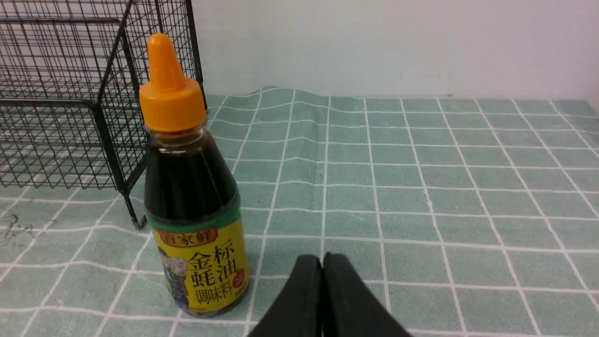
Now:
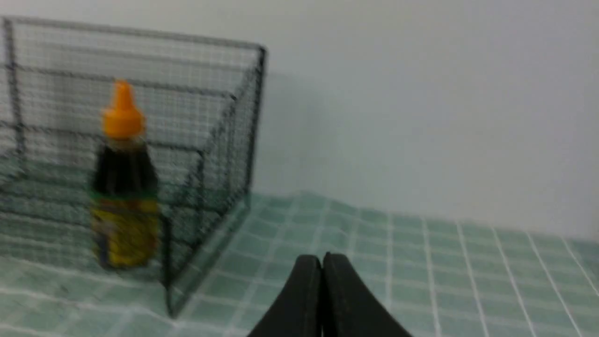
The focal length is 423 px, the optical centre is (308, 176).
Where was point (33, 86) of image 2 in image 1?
out of view
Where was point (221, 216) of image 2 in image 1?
hidden
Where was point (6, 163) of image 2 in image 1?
out of view
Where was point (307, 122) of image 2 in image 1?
[259, 4]
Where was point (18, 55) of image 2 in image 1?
out of view
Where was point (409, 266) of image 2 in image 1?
[388, 146]
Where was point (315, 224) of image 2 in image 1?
[285, 119]
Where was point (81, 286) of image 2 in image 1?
[31, 210]
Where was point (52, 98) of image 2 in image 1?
out of view
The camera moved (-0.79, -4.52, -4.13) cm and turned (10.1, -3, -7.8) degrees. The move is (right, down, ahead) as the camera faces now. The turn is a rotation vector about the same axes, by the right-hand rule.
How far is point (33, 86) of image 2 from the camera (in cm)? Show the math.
In image 1: out of view, so can't triangulate
Depth ≈ 63.1 cm
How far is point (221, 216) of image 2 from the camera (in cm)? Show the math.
In image 1: hidden, so can't triangulate
Depth ≈ 50.5 cm
